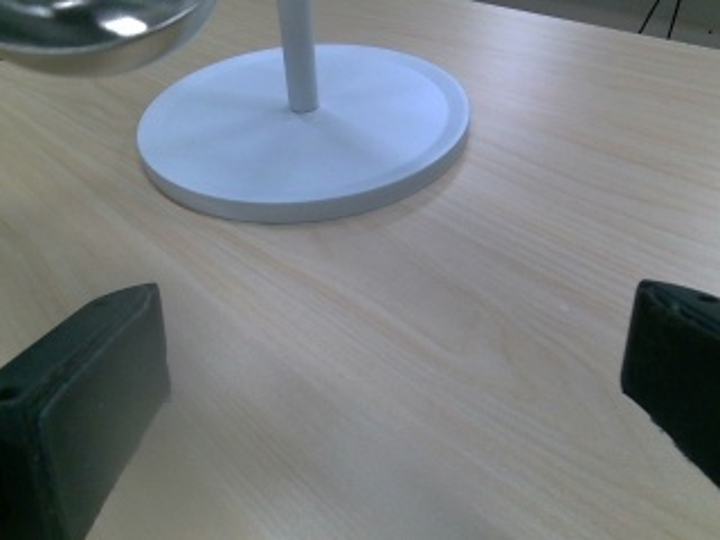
Estimate the depth separation of point [527, 334] relative to point [712, 367]. Give it in m.
0.116 metres.
How much farther off is point [93, 154] than point [394, 300] in m?
0.096 metres.
Distance from point [93, 154] to point [475, 320] in m?
0.256 metres.
i need the depth for point [475, 320]
Give it in m.
0.197 metres.
Give me the depth of point [239, 372]. Give it in m.
0.183 metres.
I need the actual distance from point [394, 300] to point [655, 255], not the on-screen one. Give it in m.
0.120 metres.
How far back from the lens is point [655, 255] in m?
0.220 metres.
